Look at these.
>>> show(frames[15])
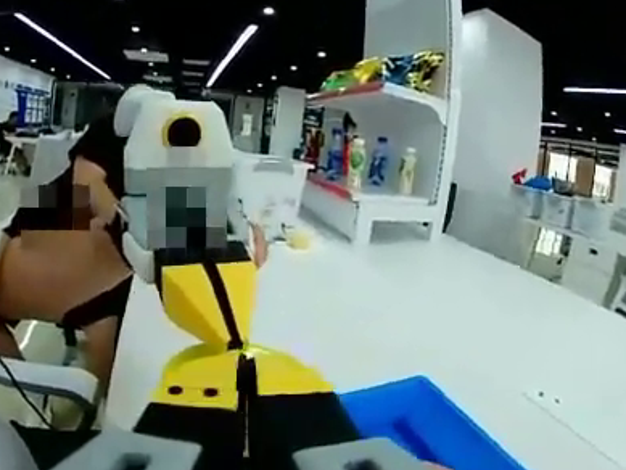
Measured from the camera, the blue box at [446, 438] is thirty centimetres away.
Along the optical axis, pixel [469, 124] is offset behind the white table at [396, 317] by one hundred ninety centimetres.
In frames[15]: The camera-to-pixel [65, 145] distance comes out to one hundred twelve centimetres.
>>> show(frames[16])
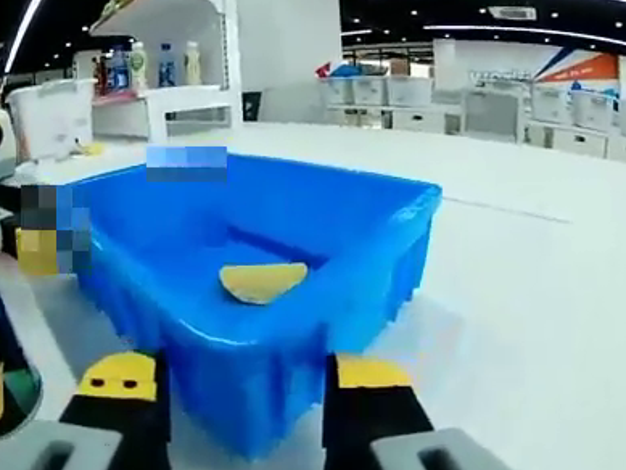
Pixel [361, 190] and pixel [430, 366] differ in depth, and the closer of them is pixel [430, 366].
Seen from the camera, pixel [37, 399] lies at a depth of eleven centimetres.
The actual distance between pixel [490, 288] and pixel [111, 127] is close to one hundred thirty-one centimetres.
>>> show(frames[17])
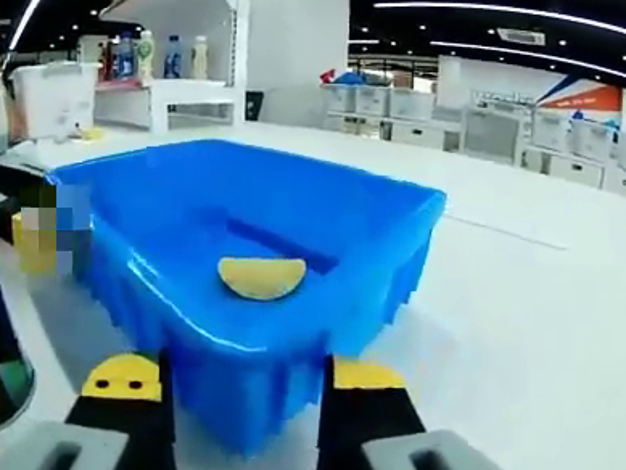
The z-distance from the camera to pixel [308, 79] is two hundred eighty-two centimetres.
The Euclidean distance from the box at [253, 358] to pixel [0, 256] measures twenty-eight centimetres.
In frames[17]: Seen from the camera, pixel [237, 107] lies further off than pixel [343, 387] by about one hundred seven centimetres.
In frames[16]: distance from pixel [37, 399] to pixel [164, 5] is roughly one hundred twenty-six centimetres
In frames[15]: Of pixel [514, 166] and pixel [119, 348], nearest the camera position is pixel [119, 348].
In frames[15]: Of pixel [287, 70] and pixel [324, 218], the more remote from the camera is pixel [287, 70].
